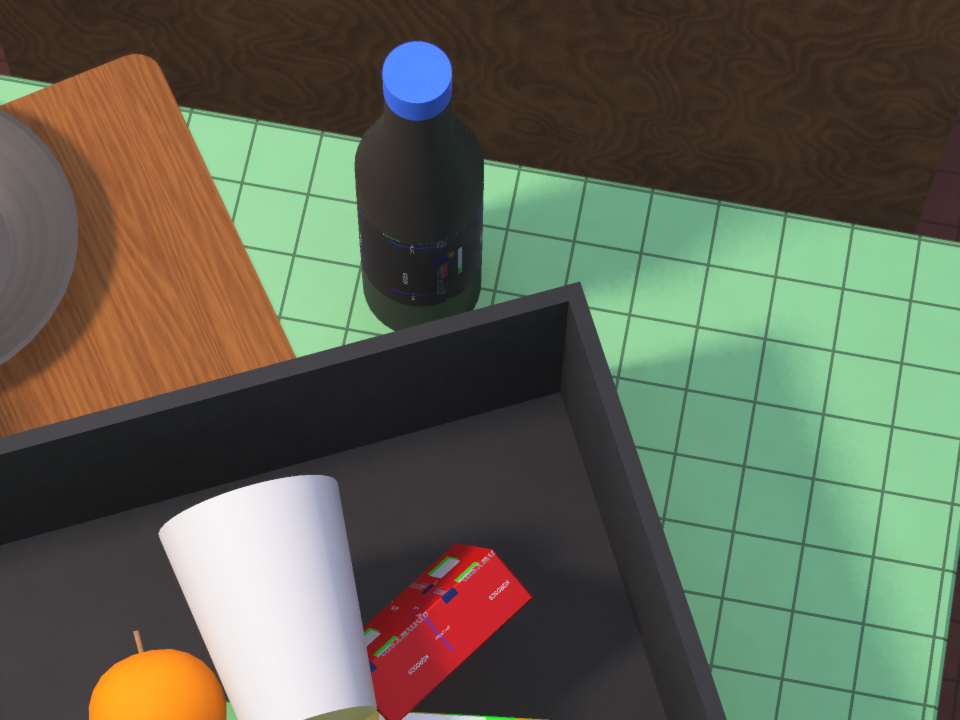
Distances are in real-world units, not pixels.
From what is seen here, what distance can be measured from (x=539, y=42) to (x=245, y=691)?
0.856 meters

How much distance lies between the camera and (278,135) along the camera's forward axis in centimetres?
152.7

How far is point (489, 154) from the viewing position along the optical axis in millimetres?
2233

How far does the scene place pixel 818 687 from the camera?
1.422 metres

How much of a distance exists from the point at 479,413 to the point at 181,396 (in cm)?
18.2

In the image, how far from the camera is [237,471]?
1443 millimetres

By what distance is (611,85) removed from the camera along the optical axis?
6.863 ft

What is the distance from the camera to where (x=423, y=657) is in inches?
52.92

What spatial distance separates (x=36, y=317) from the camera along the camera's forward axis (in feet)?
4.805

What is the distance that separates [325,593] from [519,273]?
0.266 meters

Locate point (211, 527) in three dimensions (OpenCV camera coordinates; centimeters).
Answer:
(-11.7, 7.3, 129.6)

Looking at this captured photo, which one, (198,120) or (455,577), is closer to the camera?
(455,577)

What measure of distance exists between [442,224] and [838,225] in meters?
0.249

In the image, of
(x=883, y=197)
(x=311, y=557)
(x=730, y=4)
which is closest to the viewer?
(x=311, y=557)

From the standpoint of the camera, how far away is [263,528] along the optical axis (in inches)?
50.89

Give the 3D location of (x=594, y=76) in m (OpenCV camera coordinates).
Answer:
(0.080, -0.199, 2.084)

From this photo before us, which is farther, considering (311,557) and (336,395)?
(336,395)
